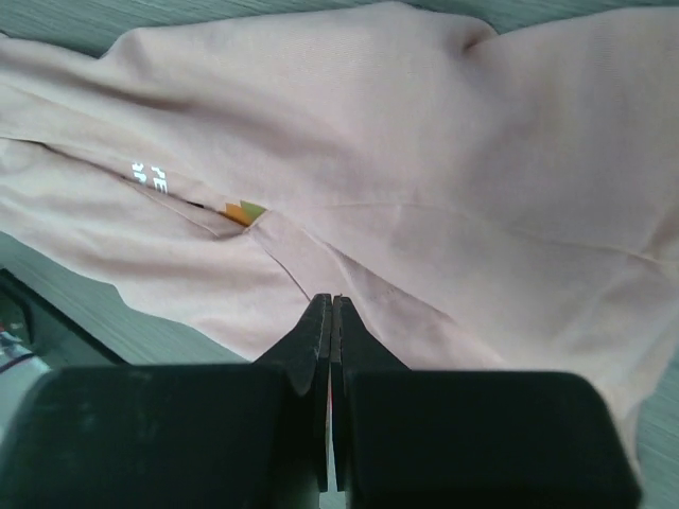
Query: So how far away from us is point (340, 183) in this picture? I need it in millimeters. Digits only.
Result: 186
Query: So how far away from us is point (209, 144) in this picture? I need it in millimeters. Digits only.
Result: 207
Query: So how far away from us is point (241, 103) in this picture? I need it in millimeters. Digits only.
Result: 211
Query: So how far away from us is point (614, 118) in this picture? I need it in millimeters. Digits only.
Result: 128
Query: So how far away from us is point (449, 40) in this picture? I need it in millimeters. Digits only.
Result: 141
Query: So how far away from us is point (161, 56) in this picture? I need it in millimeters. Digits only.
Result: 230
